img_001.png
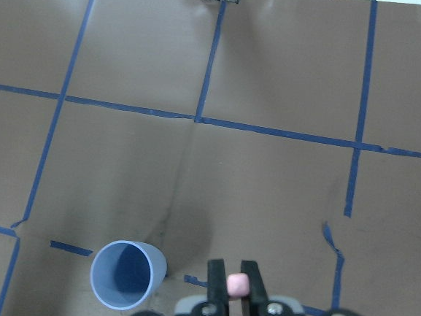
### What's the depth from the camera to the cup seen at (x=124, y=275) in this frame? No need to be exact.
The camera is 474 mm from the cup seen at (x=124, y=275).

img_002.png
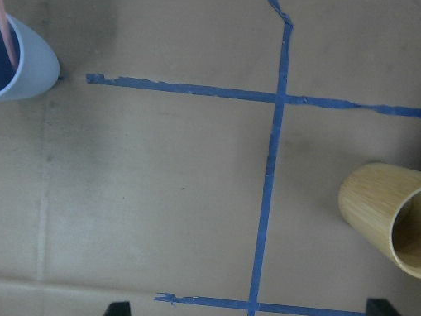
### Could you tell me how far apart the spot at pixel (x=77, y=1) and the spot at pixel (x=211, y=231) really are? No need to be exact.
Roughly 284 mm.

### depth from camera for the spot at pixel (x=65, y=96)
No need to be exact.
It's 418 mm away.

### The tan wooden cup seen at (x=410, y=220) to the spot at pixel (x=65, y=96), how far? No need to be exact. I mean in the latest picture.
About 391 mm apart.

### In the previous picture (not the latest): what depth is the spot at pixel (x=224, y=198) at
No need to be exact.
Maybe 503 mm.

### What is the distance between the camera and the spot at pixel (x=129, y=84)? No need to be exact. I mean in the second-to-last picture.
Close to 567 mm.

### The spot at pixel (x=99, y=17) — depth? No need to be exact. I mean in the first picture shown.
About 604 mm from the camera.

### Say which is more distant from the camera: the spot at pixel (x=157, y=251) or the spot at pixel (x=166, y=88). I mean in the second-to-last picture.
It would be the spot at pixel (x=166, y=88).

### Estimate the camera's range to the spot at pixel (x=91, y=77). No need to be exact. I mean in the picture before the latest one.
Close to 581 mm.

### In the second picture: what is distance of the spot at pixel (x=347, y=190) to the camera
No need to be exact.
Around 401 mm.

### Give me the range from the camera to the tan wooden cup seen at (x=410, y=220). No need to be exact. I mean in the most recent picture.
The tan wooden cup seen at (x=410, y=220) sits about 397 mm away.

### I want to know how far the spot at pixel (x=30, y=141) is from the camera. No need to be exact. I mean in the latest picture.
Looks like 425 mm.

